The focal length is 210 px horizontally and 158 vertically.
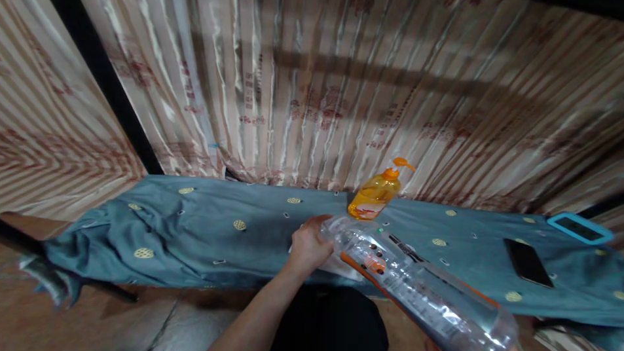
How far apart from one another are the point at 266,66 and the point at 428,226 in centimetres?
90.4

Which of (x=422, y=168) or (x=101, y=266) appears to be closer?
(x=101, y=266)

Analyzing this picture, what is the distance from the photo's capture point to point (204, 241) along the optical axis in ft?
1.607

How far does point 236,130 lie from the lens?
3.079 ft

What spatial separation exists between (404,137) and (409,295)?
0.853m

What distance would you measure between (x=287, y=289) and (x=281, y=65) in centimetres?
86.9

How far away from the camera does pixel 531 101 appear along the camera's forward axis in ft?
2.744

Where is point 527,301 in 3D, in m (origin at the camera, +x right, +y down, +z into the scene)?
(0.510, 0.396, 0.476)

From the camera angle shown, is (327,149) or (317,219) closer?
(317,219)

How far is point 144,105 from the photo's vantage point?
3.094 ft

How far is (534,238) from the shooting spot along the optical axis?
67.1cm

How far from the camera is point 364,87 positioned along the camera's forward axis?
2.552ft

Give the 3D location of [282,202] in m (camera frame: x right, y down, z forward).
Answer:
(-0.088, 0.109, 0.635)

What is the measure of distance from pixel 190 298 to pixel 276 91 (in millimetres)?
1041

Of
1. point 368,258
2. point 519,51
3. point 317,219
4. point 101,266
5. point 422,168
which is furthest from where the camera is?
point 422,168

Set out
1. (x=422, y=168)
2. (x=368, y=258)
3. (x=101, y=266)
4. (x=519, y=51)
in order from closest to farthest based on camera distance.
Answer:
(x=368, y=258)
(x=101, y=266)
(x=519, y=51)
(x=422, y=168)

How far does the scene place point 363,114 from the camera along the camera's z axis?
2.779 feet

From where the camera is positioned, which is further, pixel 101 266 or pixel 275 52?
pixel 275 52

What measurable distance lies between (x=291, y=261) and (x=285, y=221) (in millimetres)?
246

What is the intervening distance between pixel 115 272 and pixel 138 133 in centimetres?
42.4

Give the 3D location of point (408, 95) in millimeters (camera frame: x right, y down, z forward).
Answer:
(362, -396, 772)

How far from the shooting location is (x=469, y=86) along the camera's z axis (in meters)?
0.745

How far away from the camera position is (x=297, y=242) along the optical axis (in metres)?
0.346
